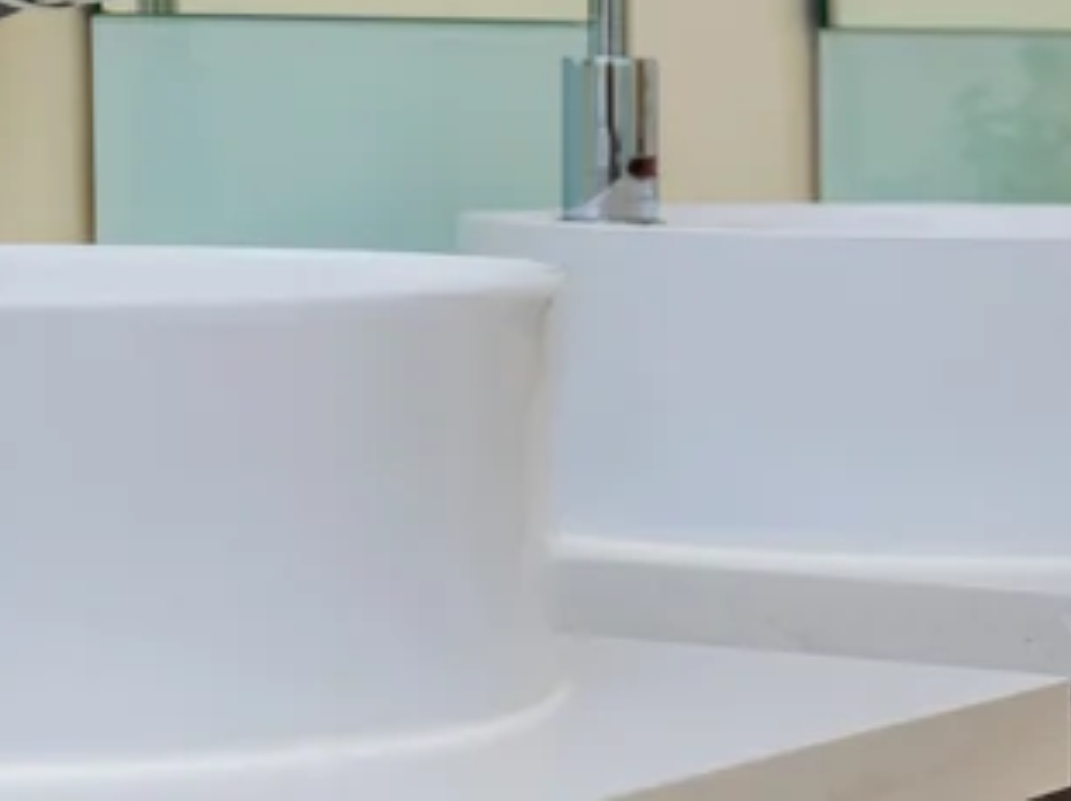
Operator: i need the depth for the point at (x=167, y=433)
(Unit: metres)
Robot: Around 1.73 m.
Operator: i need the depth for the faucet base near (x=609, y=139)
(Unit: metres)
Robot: Around 2.40 m.
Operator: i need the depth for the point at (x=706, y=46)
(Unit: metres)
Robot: Around 2.79 m.
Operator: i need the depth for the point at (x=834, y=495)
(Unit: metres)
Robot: Around 2.22 m.
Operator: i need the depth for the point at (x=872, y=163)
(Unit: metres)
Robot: Around 2.94 m.
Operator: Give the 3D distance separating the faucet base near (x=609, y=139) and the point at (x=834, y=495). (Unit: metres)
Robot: 0.25 m
